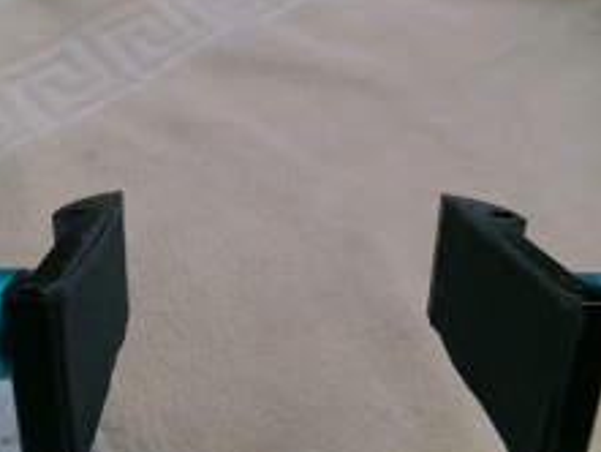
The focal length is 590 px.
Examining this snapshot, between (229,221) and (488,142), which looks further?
(488,142)

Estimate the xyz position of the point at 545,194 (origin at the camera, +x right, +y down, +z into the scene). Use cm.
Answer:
(9.5, -1.3, 24.7)

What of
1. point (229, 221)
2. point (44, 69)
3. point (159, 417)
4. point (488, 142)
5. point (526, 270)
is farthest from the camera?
point (488, 142)

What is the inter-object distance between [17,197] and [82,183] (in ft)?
0.076

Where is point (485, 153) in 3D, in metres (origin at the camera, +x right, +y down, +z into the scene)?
(0.075, -0.030, 0.255)

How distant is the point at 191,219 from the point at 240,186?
24 mm

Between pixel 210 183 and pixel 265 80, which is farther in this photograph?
pixel 265 80

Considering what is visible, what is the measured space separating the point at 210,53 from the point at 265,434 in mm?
170

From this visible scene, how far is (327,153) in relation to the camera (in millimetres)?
238

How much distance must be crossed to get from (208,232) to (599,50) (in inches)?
9.22

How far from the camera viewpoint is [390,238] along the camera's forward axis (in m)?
0.218

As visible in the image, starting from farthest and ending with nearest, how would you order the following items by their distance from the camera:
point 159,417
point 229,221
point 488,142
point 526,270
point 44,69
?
point 488,142 → point 44,69 → point 229,221 → point 159,417 → point 526,270

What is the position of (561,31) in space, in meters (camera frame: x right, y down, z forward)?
(0.134, -0.101, 0.323)

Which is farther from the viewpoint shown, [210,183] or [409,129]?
[409,129]

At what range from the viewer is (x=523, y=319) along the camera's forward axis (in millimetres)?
83

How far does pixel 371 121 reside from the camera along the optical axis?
0.833 feet

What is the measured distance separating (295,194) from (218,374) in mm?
76

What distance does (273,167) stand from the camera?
22.8 cm

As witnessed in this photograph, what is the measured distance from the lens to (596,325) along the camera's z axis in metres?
0.075

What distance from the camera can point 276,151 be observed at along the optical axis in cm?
23.4

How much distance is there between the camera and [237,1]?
0.954 ft

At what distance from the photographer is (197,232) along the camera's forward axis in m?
0.203

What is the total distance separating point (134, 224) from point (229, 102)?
0.244 feet
